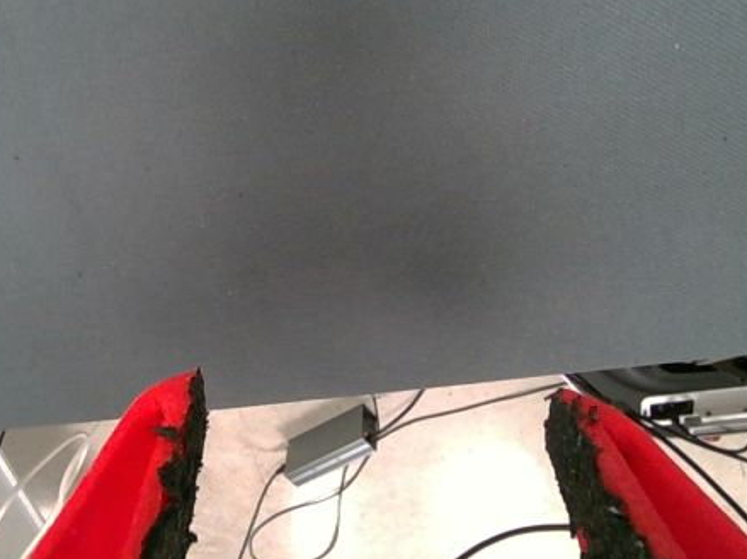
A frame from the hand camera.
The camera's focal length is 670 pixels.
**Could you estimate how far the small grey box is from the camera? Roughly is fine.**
Approx. 1.5 meters.

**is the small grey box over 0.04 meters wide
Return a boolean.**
True

